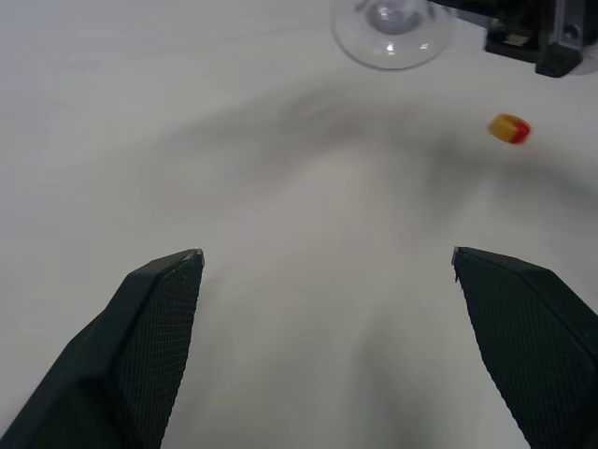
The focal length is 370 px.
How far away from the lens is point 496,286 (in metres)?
0.082

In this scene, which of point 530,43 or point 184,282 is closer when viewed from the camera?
point 184,282

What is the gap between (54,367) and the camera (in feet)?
0.195

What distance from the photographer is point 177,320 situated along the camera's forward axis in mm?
82

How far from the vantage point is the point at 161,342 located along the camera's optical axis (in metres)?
0.072

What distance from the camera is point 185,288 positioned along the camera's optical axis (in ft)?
0.289

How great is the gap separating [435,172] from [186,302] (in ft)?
0.769

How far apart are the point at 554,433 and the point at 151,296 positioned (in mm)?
77

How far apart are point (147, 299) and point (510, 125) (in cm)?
31.9

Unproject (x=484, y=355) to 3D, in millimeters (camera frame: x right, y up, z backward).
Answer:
(45, -31, -89)

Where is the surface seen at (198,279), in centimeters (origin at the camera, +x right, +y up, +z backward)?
(-2.7, -1.3, -9.9)

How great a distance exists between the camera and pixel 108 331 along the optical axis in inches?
2.42

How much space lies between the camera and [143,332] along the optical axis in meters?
0.065

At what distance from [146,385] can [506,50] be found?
20.6cm

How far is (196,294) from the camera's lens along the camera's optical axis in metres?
0.097

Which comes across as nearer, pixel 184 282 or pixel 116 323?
pixel 116 323
